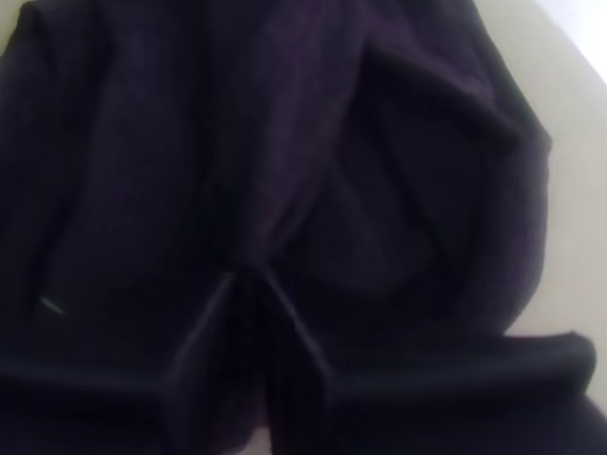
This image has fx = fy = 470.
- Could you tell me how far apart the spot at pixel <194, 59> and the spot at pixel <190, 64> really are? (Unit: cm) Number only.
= 0.3
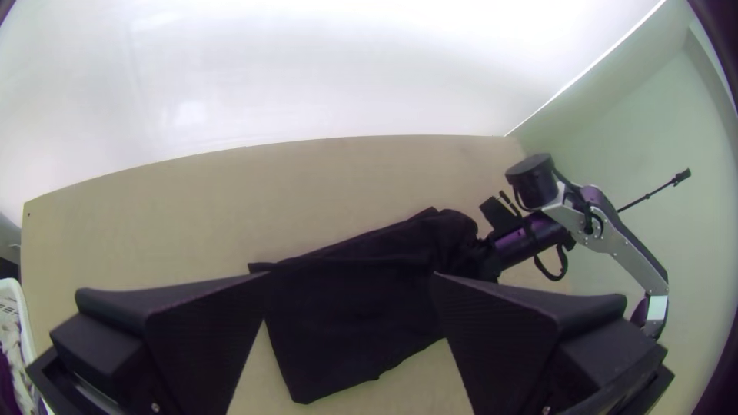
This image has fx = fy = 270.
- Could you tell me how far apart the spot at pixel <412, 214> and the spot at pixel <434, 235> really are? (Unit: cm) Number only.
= 6.0
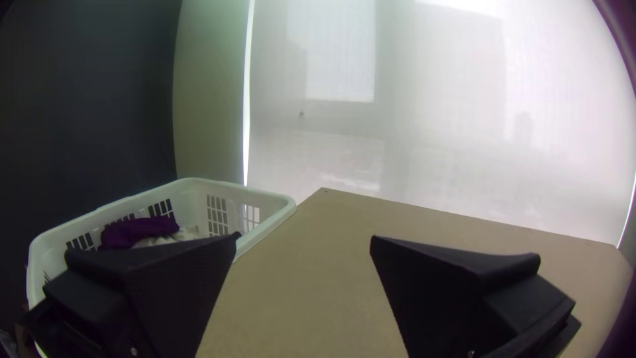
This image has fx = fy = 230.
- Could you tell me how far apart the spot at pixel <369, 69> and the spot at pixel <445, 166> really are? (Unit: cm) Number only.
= 35.1
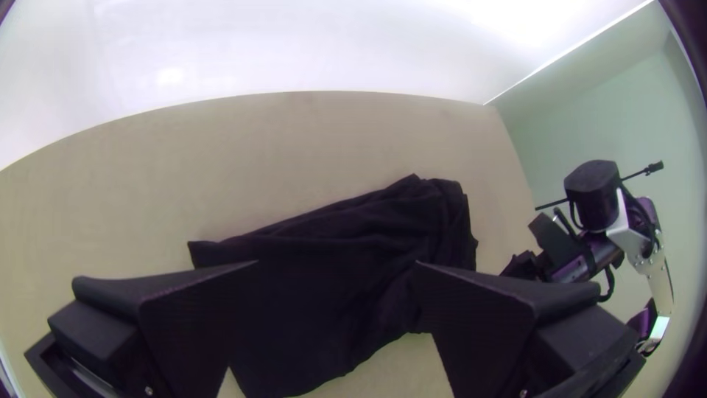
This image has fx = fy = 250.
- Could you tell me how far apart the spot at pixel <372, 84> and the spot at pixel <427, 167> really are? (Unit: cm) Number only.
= 29.1
